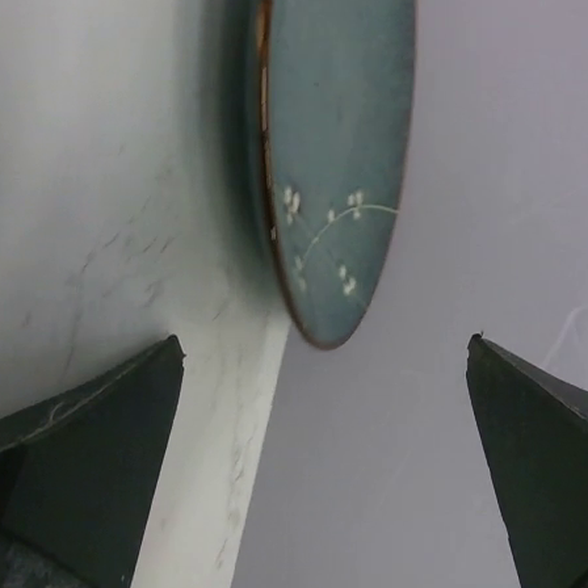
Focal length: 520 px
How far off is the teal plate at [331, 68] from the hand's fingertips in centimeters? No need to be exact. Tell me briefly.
roughly 14 cm

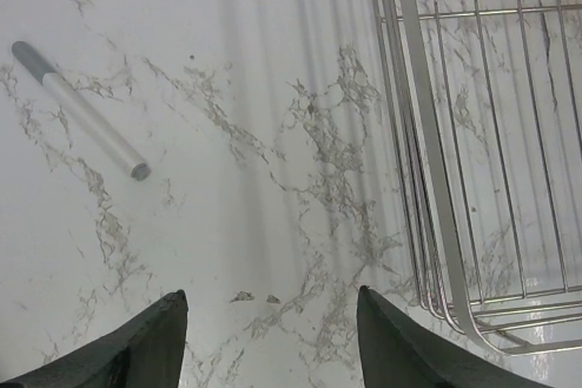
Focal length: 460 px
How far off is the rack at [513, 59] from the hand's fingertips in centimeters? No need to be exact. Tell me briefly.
roughly 30 cm

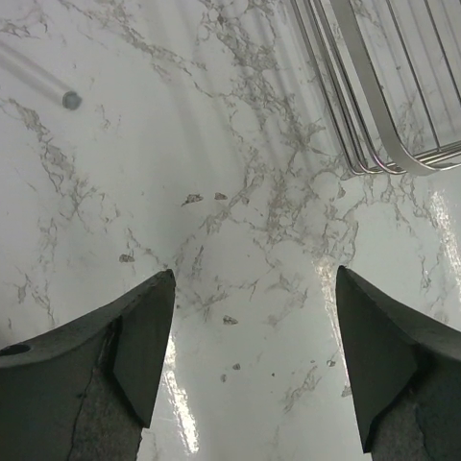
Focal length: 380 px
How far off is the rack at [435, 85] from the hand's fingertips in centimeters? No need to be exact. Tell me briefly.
roughly 25 cm

